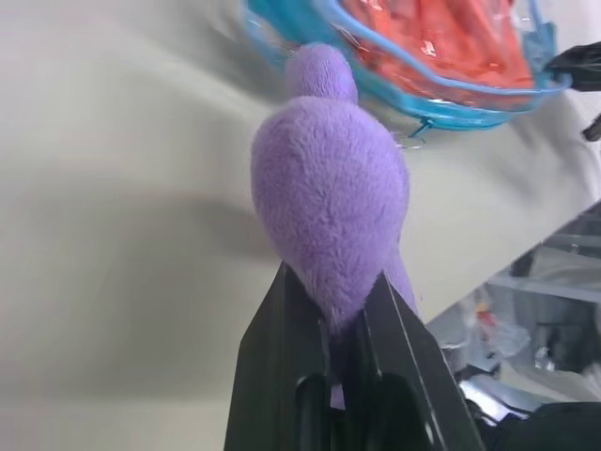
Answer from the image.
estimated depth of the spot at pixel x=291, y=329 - 59mm.
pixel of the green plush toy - Not in view.
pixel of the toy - x=329, y=202
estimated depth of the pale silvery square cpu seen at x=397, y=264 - Not in the image.
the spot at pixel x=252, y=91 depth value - 199mm.
